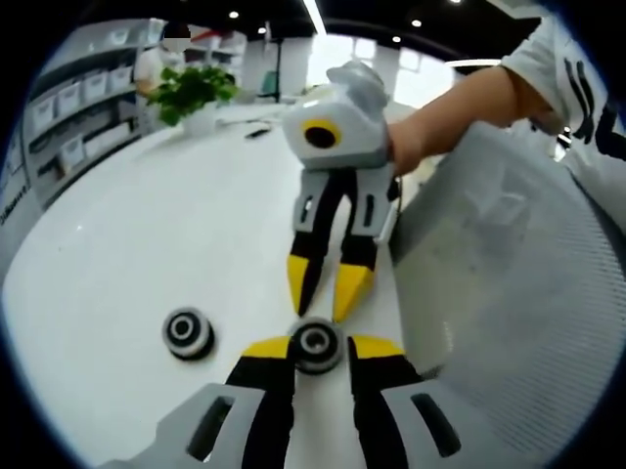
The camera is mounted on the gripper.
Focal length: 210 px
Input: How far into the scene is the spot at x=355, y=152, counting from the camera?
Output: around 14.4 cm
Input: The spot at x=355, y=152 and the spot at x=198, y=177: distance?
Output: around 34.2 cm
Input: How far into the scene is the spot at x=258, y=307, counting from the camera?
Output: around 16.8 cm
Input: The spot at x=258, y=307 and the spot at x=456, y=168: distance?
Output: around 25.0 cm
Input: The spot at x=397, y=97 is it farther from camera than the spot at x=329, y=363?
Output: yes
